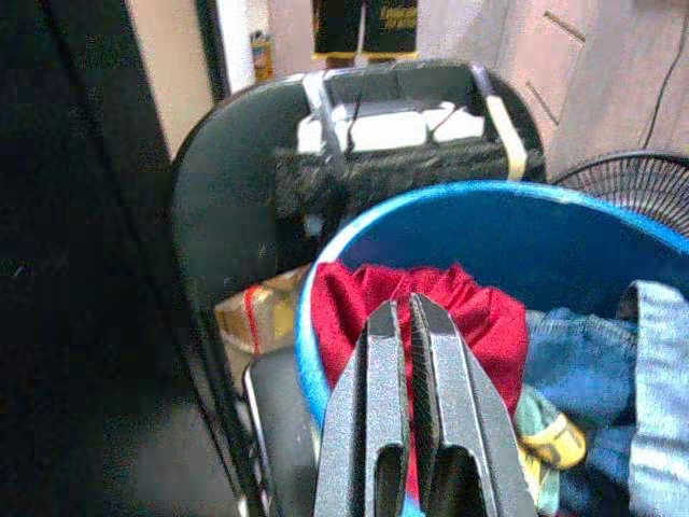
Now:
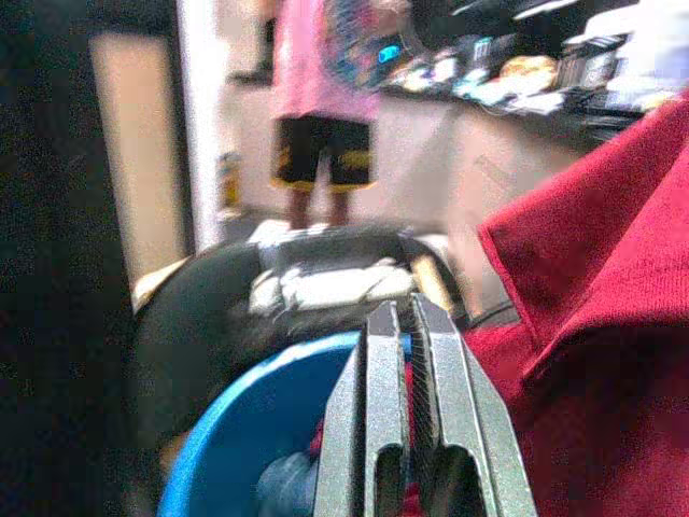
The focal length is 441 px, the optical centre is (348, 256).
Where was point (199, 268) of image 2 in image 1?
[235, 110]
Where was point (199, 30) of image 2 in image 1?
out of view
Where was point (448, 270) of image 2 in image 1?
[524, 111]
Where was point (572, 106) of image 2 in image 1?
out of view
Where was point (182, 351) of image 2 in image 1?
[225, 204]
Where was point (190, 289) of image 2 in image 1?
[227, 133]
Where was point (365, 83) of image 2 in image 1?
out of view
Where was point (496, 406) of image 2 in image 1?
on the gripper
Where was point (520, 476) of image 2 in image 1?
on the gripper
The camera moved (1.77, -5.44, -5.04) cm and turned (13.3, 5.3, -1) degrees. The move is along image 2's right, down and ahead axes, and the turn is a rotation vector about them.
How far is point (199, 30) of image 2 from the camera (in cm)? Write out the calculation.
In image 1: out of view, so can't triangulate
Depth by eye ≈ 102.7 cm
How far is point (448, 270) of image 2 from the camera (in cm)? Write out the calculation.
In image 1: (524, 111)
Lens distortion: small
Without the rotation = (524, 111) rotated by (-13.3, -5.3, 1) degrees = (473, 223)
Parallax in y = 223 − 270 = -47 px
Pixels from centre = 223 − 256 = -33 px
Depth = (focal length × move down − pixels from centre × move ahead) ÷ parallax = (441 × (-5.44) − (-33) × (-5.04)) ÷ (-47) = (-2399.04 − 166.32) ÷ (-47) = -2565.36 ÷ (-47) = 54.6 cm
